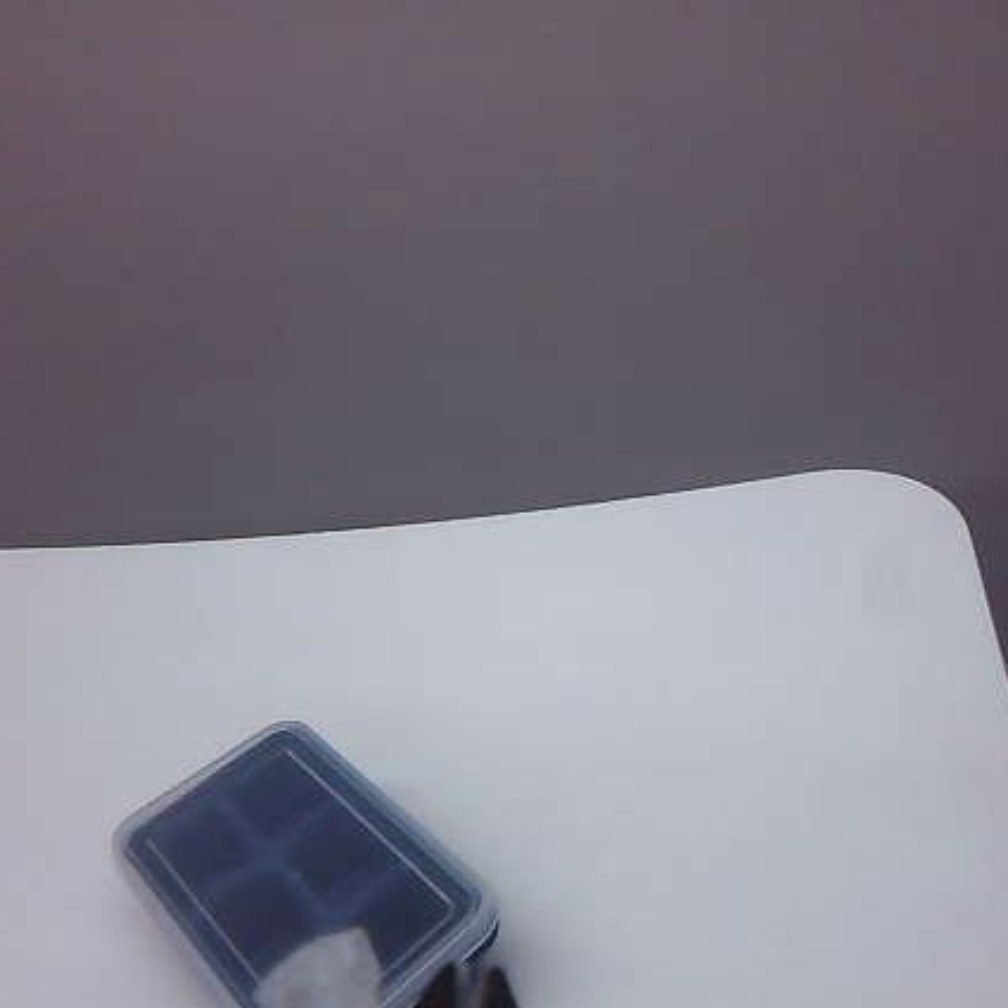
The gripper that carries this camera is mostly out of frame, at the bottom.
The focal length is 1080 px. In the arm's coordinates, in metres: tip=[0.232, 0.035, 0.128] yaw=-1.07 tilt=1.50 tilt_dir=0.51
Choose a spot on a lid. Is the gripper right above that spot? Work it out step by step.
Lid: at (300, 857)
Going straight down, the gripper lands: below the image
Gap right in the image ~ -0.099 m
Gap up in the image ~ 0.149 m
Image right, in the arm's axes = (cos(yaw), sin(yaw)) = (cos(-1.07), sin(-1.07)) = (0.480, -0.877)
Image up, in the arm's axes = (-sin(yaw), cos(yaw)) = (0.877, 0.480)
Move = gap right * image right + gap up * image up = -0.099 * (0.480, -0.877) + 0.149 * (0.877, 0.480) = (0.083, 0.158) m
Goal = tip + move = (0.232, 0.035) + (0.083, 0.158) = (0.315, 0.193) m
Length of the move = sqrt(0.083**2 + 0.158**2) = 0.178 m
Lined up (within 0.02 m)? 0.178 >= 0.02, so no
